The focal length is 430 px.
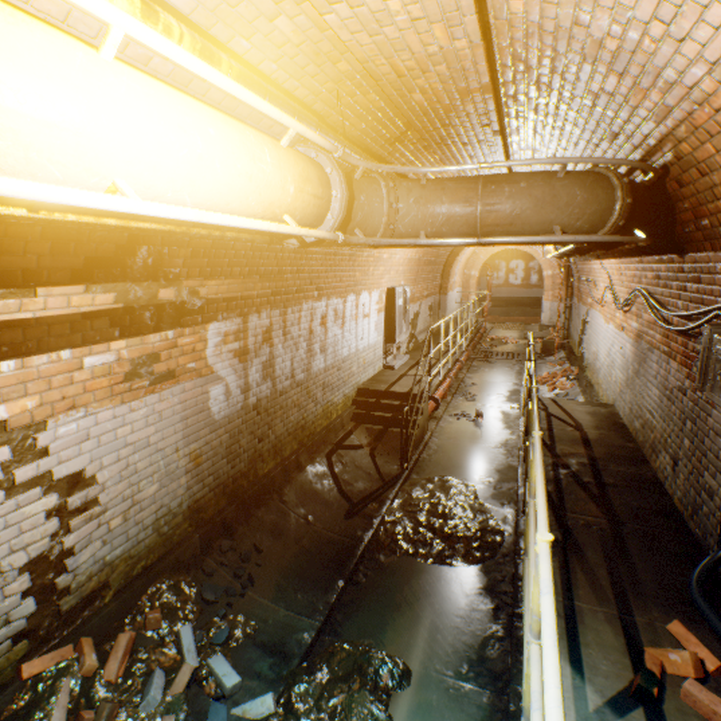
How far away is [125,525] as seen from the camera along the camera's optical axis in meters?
3.66

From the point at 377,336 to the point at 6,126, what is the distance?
29.0ft

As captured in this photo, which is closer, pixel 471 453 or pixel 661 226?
pixel 661 226

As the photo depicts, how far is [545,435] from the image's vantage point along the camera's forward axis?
20.3 ft

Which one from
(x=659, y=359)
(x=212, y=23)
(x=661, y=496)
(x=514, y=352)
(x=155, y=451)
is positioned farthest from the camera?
(x=514, y=352)

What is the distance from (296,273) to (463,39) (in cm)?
359

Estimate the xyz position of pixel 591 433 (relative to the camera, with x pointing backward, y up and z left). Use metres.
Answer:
(-6.30, -1.04, -3.34)

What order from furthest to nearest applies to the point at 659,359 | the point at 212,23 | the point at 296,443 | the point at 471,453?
the point at 471,453
the point at 296,443
the point at 659,359
the point at 212,23

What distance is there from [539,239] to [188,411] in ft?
11.4

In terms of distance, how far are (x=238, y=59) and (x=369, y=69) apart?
0.91m

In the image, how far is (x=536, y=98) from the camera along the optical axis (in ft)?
11.9

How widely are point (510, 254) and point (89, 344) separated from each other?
1401 inches

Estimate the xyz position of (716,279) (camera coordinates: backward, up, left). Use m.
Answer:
(-3.45, 0.65, -2.83)

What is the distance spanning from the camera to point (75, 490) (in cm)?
320

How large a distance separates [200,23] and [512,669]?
5.02 meters

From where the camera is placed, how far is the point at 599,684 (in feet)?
8.38

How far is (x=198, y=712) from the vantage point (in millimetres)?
3208

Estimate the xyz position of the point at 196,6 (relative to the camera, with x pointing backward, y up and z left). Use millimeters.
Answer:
(-2160, 1826, 845)

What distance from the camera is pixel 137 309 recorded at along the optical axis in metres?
3.45

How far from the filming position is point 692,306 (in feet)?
13.3

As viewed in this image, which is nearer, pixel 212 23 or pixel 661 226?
pixel 212 23

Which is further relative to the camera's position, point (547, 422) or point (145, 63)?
point (547, 422)

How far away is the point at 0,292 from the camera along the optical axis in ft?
8.26
